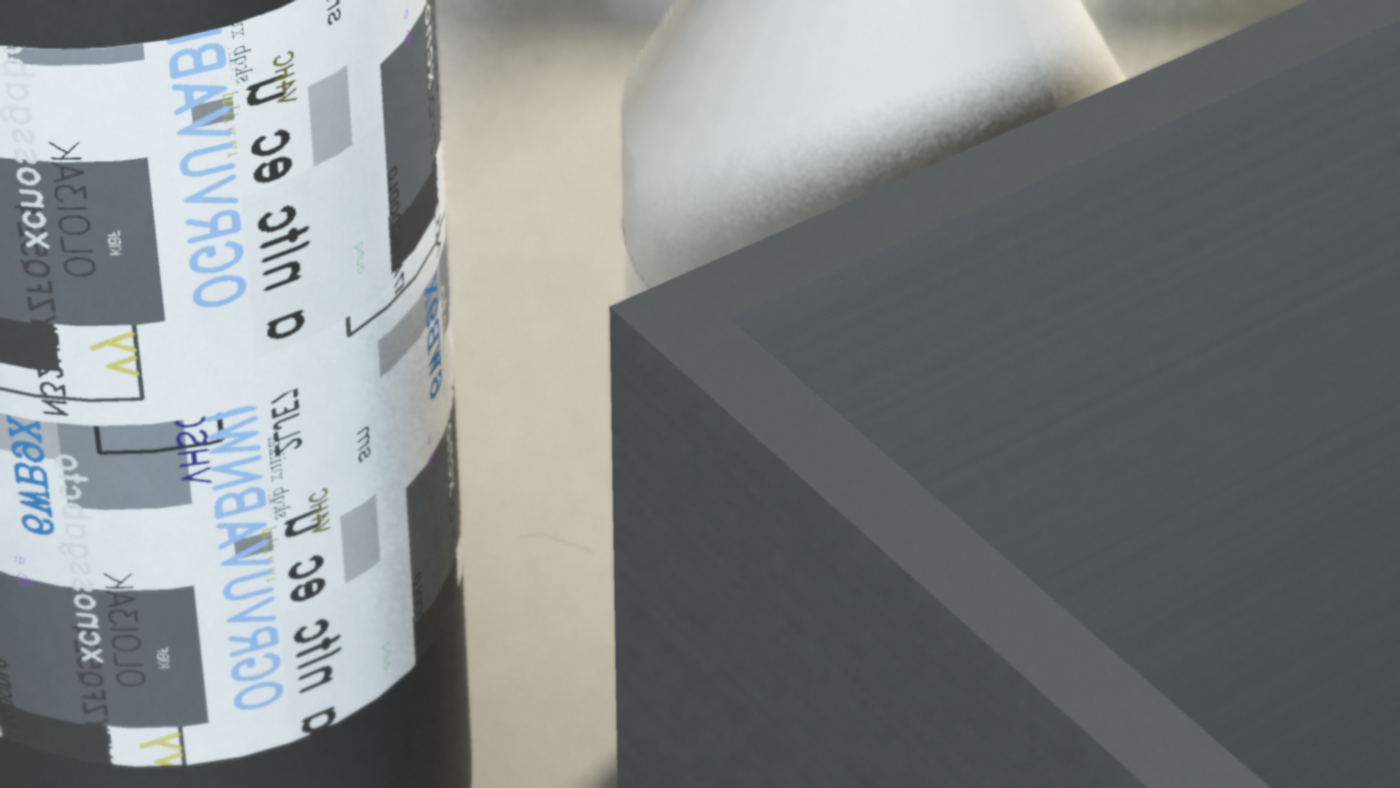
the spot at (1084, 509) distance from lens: 0.42 metres
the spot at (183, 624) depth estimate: 0.49 metres
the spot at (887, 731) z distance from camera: 0.35 metres
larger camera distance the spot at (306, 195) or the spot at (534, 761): The spot at (534, 761)
